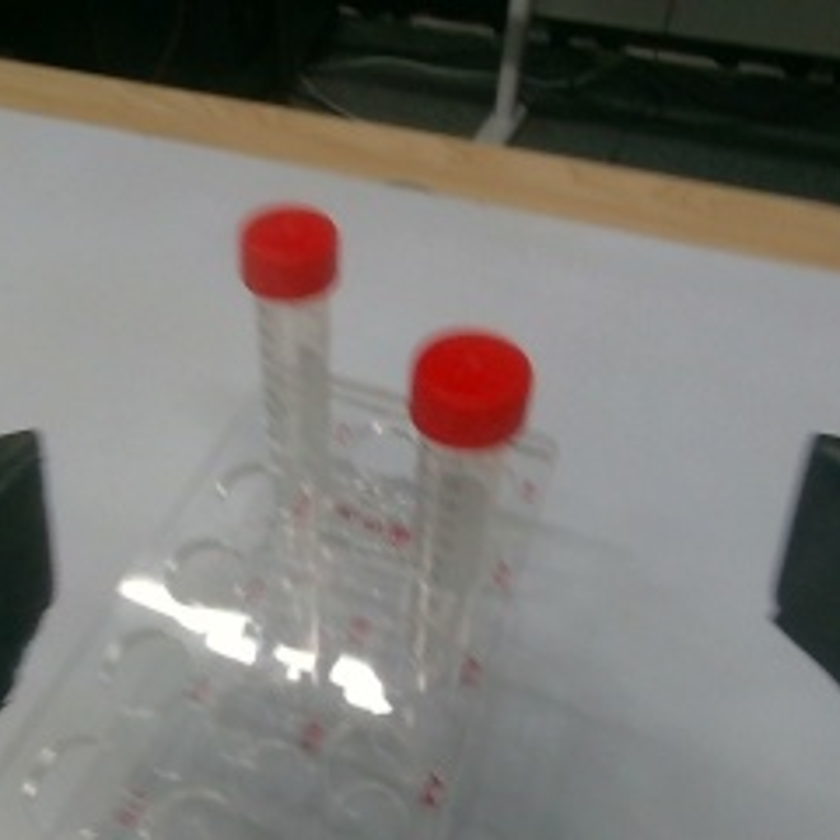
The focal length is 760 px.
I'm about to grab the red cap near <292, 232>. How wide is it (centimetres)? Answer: Around 1.8cm across.
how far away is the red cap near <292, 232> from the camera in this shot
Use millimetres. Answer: 155mm from the camera.
